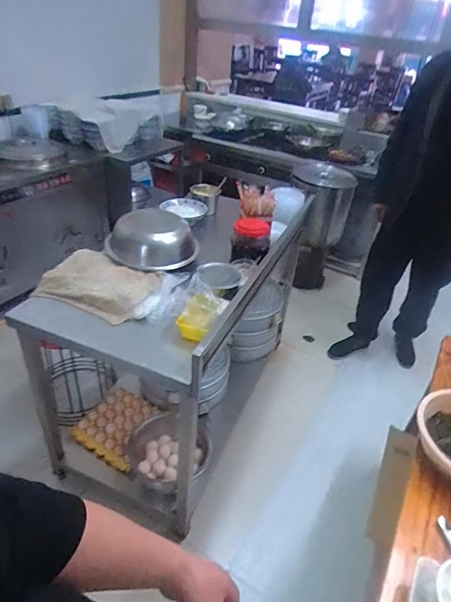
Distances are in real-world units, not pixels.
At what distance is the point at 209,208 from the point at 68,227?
119.5 cm

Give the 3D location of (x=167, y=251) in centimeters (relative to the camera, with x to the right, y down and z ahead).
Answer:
(-19.3, -16.3, 137.0)

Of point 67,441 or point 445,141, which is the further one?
point 445,141

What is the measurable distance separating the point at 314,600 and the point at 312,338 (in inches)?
52.88

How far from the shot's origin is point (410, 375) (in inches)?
87.11

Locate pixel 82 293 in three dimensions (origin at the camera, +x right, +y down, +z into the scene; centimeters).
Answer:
(-41.2, -2.1, 118.9)

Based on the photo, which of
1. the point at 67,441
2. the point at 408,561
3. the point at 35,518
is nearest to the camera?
the point at 35,518

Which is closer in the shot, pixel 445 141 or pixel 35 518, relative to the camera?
pixel 35 518

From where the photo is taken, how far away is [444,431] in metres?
1.009

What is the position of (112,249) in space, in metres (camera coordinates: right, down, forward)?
(-0.380, -0.174, 1.387)

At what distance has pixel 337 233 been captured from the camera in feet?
9.022

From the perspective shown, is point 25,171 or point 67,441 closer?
point 67,441

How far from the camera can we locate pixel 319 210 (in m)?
2.823

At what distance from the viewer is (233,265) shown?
1.264 meters

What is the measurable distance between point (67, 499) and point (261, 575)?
1293mm

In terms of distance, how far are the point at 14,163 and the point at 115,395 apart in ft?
3.995

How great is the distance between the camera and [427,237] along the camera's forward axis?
2067 mm

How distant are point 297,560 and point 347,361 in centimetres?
113.2

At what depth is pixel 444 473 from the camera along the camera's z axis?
0.921 meters

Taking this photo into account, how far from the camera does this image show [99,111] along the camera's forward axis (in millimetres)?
2562

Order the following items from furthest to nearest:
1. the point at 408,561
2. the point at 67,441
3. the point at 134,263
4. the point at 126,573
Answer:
the point at 67,441 → the point at 134,263 → the point at 408,561 → the point at 126,573

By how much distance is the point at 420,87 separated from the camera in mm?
1815

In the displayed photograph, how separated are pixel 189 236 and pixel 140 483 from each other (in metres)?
0.854
